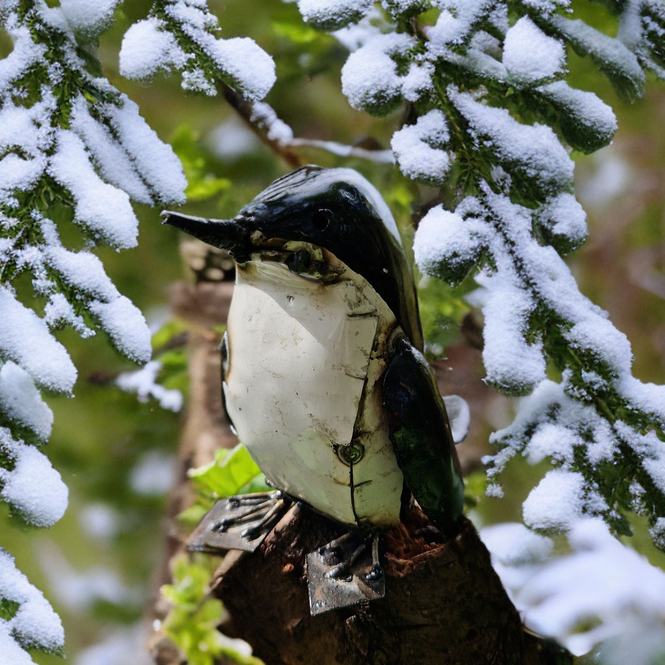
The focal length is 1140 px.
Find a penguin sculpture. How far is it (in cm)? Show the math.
Pixel: (326, 378)
Opposite edges: (300, 169), (356, 601)
Size in pixels = √((356 - 300)² + (601 - 169)²) = 436 px
Actual size ≈ 27.0 cm
Depth = focal length × actual size / size in pixels = 1140 × 27.0 / 436 = 70.6 cm
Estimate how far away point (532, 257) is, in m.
0.75
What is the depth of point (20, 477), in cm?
69.5
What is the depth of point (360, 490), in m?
0.72
